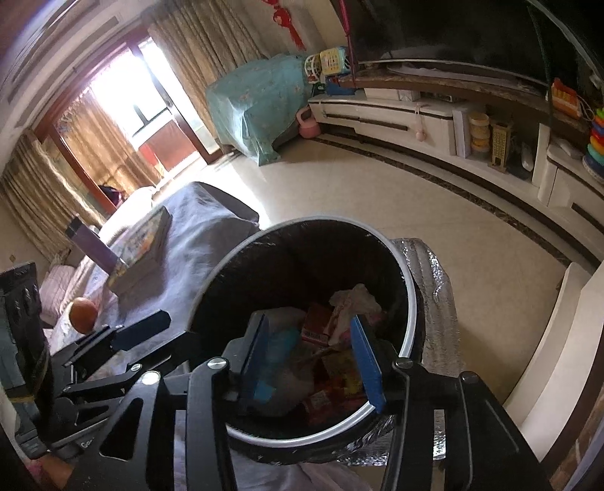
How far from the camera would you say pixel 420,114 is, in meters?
Pixel 420,114 is at a depth of 0.771 meters.
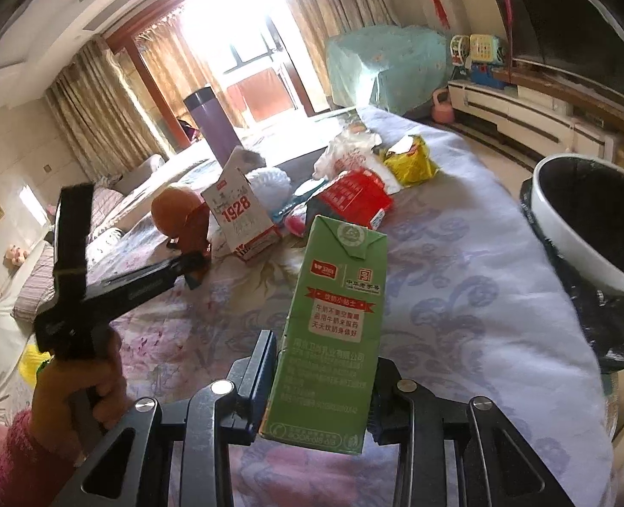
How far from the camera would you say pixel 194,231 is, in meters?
Pixel 194,231 is at a depth of 0.259 meters.
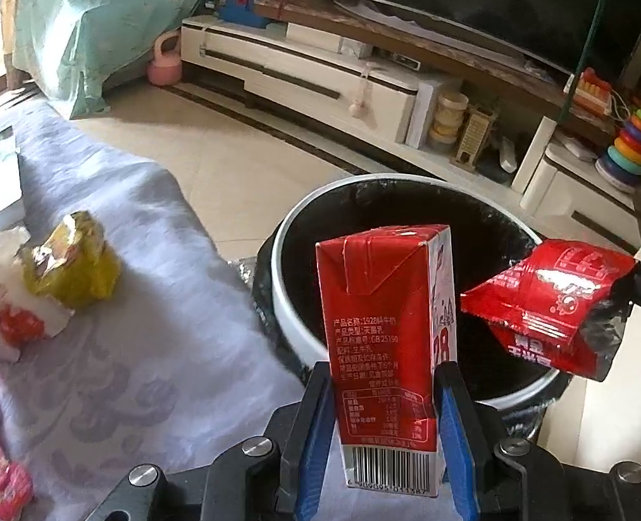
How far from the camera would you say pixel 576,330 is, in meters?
Pixel 576,330 is at a depth of 0.133 meters.
